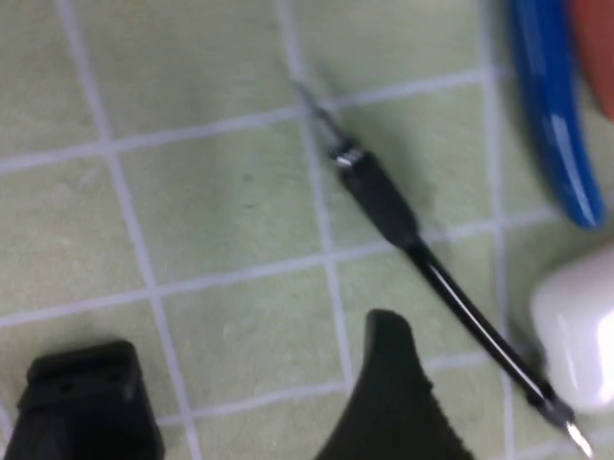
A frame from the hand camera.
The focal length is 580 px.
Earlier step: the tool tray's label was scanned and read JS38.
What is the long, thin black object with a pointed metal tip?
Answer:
A slim hand tool, likely a precision screwdriver
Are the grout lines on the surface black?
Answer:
No, they're whitish.
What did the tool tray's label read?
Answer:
JS38
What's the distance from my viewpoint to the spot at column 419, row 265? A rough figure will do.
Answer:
17 centimetres
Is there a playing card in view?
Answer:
No, there is no playing card in view.
